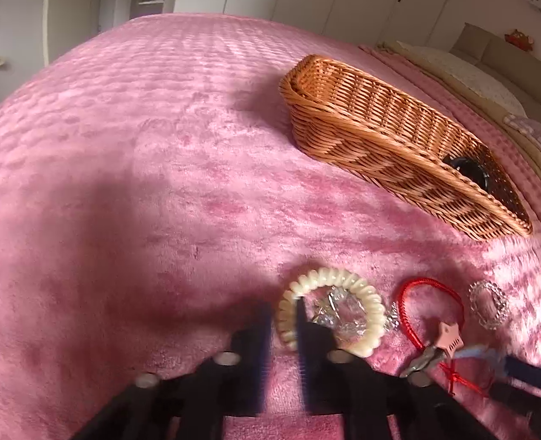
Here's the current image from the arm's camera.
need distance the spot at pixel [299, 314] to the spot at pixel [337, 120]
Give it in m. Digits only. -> 0.126
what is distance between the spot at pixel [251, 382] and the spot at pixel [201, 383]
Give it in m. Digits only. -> 0.016
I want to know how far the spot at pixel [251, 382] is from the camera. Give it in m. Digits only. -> 0.069
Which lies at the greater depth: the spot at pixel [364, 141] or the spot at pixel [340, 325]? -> spot at pixel [364, 141]
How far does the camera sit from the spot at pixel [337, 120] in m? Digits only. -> 0.163
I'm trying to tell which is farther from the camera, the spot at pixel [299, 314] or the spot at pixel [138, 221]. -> spot at pixel [138, 221]
